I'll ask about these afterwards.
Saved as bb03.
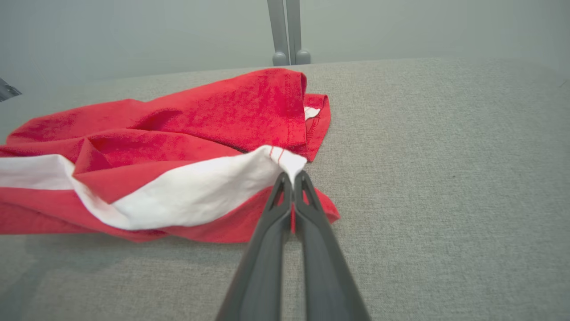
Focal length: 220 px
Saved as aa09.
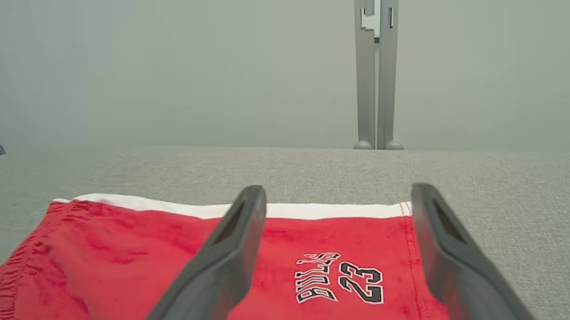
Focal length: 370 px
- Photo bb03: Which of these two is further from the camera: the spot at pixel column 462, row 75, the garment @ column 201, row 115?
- The spot at pixel column 462, row 75.
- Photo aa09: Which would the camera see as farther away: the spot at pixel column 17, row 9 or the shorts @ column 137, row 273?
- The spot at pixel column 17, row 9.
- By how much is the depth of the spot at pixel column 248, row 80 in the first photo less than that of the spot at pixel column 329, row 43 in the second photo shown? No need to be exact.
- 50 cm.
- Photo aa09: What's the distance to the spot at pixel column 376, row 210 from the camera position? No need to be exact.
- Approximately 32 cm.
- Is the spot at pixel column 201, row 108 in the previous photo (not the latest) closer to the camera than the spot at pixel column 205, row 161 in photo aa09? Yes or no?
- Yes.
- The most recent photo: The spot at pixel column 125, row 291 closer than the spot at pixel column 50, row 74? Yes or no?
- Yes.
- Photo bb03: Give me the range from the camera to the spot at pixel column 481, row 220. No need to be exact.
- Approximately 18 cm.
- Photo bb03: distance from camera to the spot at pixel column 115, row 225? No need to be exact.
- Approximately 13 cm.
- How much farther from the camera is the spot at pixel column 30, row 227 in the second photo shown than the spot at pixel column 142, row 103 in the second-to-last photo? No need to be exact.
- 18 cm.
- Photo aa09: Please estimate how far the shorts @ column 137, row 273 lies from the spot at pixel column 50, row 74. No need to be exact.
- Approximately 83 cm.
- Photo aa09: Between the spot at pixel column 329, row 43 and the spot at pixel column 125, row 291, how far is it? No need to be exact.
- Approximately 59 cm.
